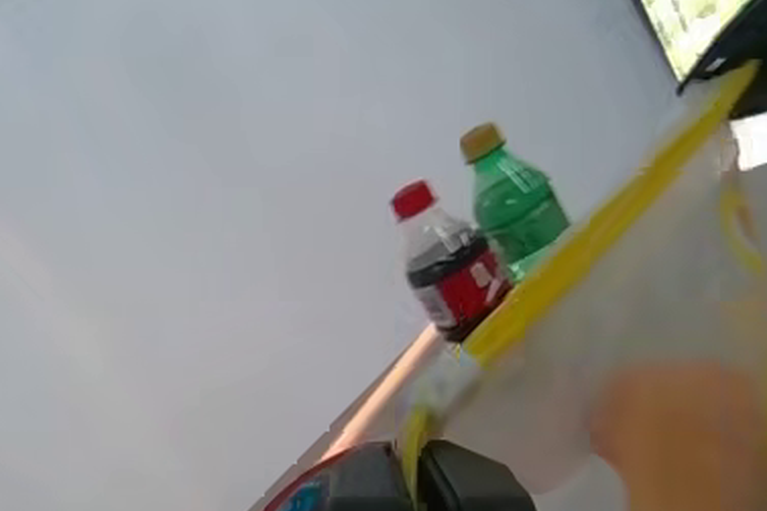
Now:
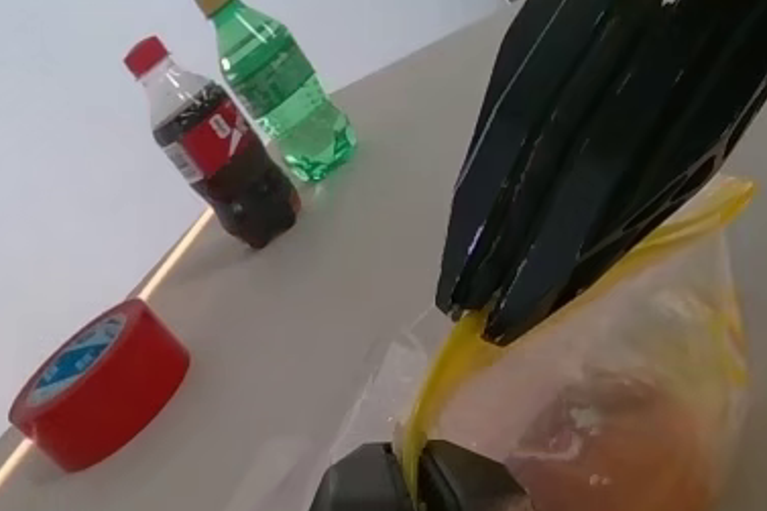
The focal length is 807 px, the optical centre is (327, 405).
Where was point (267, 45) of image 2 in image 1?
[528, 195]
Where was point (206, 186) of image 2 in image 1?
[454, 331]
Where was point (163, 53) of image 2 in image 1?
[431, 200]
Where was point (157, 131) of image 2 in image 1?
[412, 273]
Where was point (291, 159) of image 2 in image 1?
hidden
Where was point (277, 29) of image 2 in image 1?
[539, 180]
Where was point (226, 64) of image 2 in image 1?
[480, 204]
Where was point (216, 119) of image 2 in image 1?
[477, 267]
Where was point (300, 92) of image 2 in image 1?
[554, 241]
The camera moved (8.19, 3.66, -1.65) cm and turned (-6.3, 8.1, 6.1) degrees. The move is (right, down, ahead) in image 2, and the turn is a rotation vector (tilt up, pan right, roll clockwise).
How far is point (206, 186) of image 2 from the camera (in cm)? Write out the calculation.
Match in image 1: (454, 331)
Lens distortion: small
With the camera's turn undone = (454, 331) rotated by (6.3, -8.1, -6.1) degrees = (327, 234)
Parallax in x = 327 - 206 = 121 px
Pixels from centre = 327 - 327 = 0 px
Depth = (focal length * move right - pixels from centre * move ahead) / parallax = (807 * 8.19 - 0 * (-1.65)) / 121 = (6609.33 - 0) / 121 = 6609.33 / 121 = 54.6 cm
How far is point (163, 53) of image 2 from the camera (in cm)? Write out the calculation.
Match in image 1: (431, 200)
Lens distortion: small
With the camera's turn undone = (431, 200) rotated by (6.3, -8.1, -6.1) degrees = (290, 100)
Parallax in x = 290 - 163 = 127 px
Pixels from centre = 290 - 327 = -37 px
Depth = (focal length * move right - pixels from centre * move ahead) / parallax = (807 * 8.19 - (-37) * (-1.65)) / 127 = (6609.33 - 61.05) / 127 = 6548.28 / 127 = 51.6 cm
